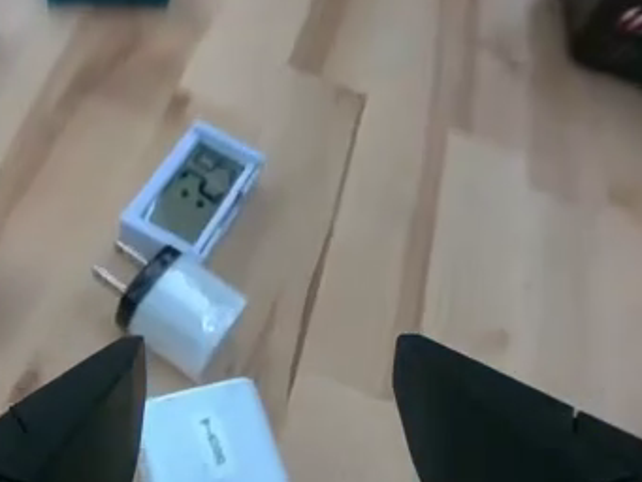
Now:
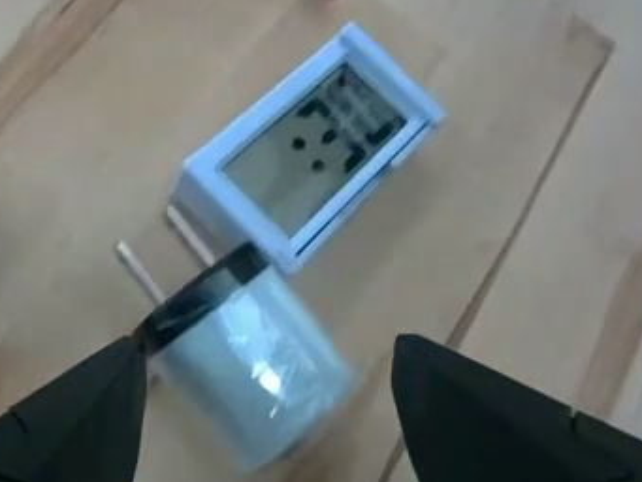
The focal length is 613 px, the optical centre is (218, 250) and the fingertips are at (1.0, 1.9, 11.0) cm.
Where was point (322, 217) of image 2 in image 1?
[210, 228]
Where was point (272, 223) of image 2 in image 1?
[180, 238]
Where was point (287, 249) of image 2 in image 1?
[193, 249]
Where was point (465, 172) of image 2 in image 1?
[293, 188]
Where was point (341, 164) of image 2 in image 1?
[213, 199]
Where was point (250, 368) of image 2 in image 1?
[188, 309]
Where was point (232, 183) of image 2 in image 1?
[151, 222]
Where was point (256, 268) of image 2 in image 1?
[175, 255]
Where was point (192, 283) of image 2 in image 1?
[139, 273]
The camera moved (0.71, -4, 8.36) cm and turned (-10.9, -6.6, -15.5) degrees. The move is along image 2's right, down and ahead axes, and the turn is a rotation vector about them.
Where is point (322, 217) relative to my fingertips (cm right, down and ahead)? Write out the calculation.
In image 1: (210, 228)
Lens distortion: small
Without the rotation = (210, 228) rotated by (10.9, 6.6, 15.5) degrees = (303, 118)
Disparity in y = 118 - 217 = -99 px
Pixels from centre = 118 - 250 = -132 px
Depth = (focal length * move down - pixels from centre * move ahead) / disparity = (613 * (-4) - (-132) * 8.36) / (-99) = (-2452 - (-1103.52)) / (-99) = -1348.48 / (-99) = 13.6 cm
Right of the camera = (x - centre x) * depth / focal length = (322 - 218) * 13.6 / 613 = 2.3 cm
Down from the camera = (y - centre y) * depth / focal length = (217 - 250) * 13.6 / 613 = -0.7 cm
From the fingertips = (right, down, depth) - fingertips = (2.3, -0.7, 13.6) - (1.0, 1.9, 11.0) = (1.3, -2.6, 2.6) cm
Would closing now pinch that exact spot? no
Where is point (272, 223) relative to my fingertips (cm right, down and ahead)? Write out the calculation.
In image 1: (180, 238)
Lens distortion: small
Without the rotation = (180, 238) rotated by (10.9, 6.6, 15.5) degrees = (271, 120)
Disparity in y = 120 - 223 = -103 px
Pixels from centre = 120 - 250 = -130 px
Depth = (focal length * move down - pixels from centre * move ahead) / disparity = (613 * (-4) - (-130) * 8.36) / (-103) = (-2452 - (-1086.8)) / (-103) = -1365.2 / (-103) = 13.3 cm
Right of the camera = (x - centre x) * depth / focal length = (272 - 218) * 13.3 / 613 = 1.2 cm
Down from the camera = (y - centre y) * depth / focal length = (223 - 250) * 13.3 / 613 = -0.6 cm
From the fingertips = (right, down, depth) - fingertips = (1.2, -0.6, 13.3) - (1.0, 1.9, 11.0) = (0.2, -2.5, 2.3) cm
Would closing now pinch that exact spot? no
